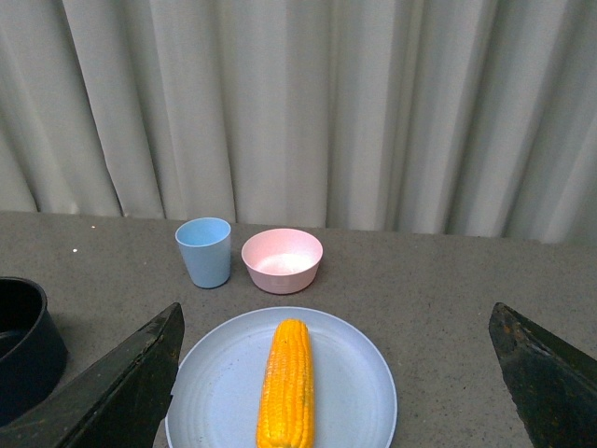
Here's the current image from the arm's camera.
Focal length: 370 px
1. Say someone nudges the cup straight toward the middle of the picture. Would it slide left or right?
right
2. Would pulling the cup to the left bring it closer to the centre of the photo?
no
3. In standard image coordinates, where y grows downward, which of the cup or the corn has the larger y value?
the corn
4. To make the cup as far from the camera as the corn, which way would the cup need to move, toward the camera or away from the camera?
toward the camera
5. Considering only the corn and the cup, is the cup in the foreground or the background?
the background
